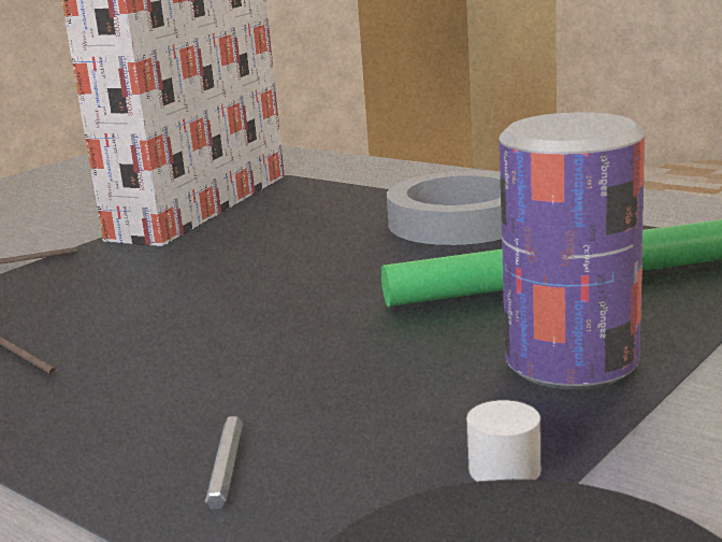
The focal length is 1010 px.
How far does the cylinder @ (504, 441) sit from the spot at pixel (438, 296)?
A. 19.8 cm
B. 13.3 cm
A

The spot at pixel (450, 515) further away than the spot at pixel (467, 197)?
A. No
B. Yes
A

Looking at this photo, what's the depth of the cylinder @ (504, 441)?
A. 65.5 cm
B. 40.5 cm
B

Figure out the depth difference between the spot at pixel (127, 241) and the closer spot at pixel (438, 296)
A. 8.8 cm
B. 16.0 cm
B

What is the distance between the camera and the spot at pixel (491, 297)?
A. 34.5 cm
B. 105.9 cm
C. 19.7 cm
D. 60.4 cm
D

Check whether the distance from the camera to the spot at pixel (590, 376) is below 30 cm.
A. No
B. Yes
A

